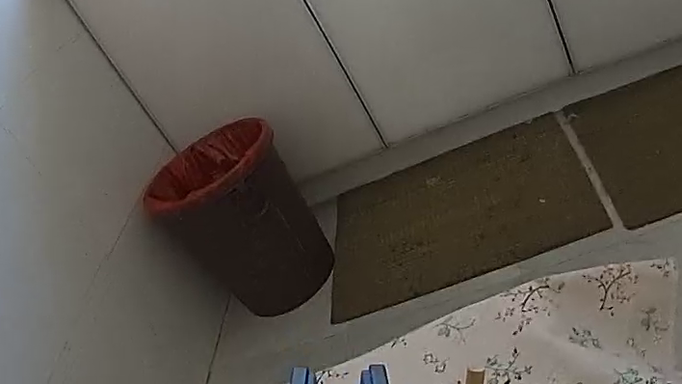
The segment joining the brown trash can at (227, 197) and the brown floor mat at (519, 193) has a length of 50.3 cm.
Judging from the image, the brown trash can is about 36.7 cm long.
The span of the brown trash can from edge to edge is 21.9 cm.
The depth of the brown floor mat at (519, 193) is 101.5 cm.
